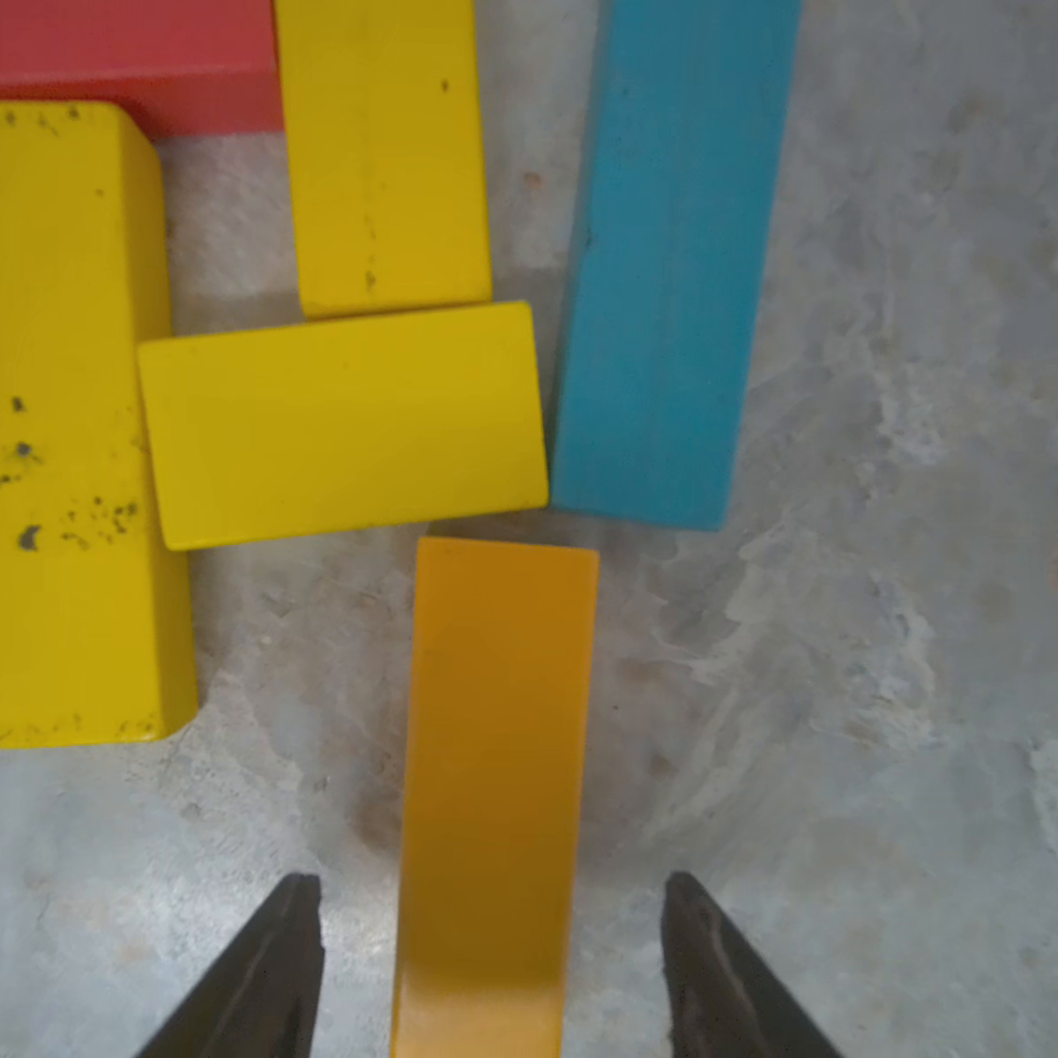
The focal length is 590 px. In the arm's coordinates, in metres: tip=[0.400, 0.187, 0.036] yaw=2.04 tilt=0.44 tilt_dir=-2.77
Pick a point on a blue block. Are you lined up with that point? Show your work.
Blue block: at (695, 63)
Where the gripper would land: (485, 880)
Gap right in the picture ≈ 0.033 m
Gap up in the picture ≈ 0.125 m
Picture right, in the arm's axes = (cos(yaw), sin(yaw)) = (cos(2.04), sin(2.04)) = (-0.452, 0.892)
Picture up, in the arm's axes = (-sin(yaw), cos(yaw)) = (-0.892, -0.452)
Move = gap right × picture right + gap up × picture up = 0.033 × (-0.452, 0.892) + 0.125 × (-0.892, -0.452) = (-0.126, -0.027) m
New position = tip + move = (0.400, 0.187) + (-0.126, -0.027) = (0.274, 0.160) m
Distance to move = √((-0.126)² + (-0.027)²) = 0.129 m
Lined up (within 0.02 m)? 0.129 ≥ 0.02, so no
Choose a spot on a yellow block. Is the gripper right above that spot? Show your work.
Yellow block: at (42, 182)
Where the gripper would land: (485, 880)
Gap right in the picture ≈ -0.068 m
Gap up in the picture ≈ 0.104 m
Picture right, in the arm's axes = (cos(yaw), sin(yaw)) = (cos(2.04), sin(2.04)) = (-0.452, 0.892)
Picture up, in the arm's axes = (-sin(yaw), cos(yaw)) = (-0.892, -0.452)
Move = gap right × picture right + gap up × picture up = -0.068 × (-0.452, 0.892) + 0.104 × (-0.892, -0.452) = (-0.062, -0.108) m
New position = tip + move = (0.400, 0.187) + (-0.062, -0.108) = (0.338, 0.079) m
Distance to move = √((-0.062)² + (-0.108)²) = 0.125 m
Lined up (within 0.02 m)? 0.125 ≥ 0.02, so no
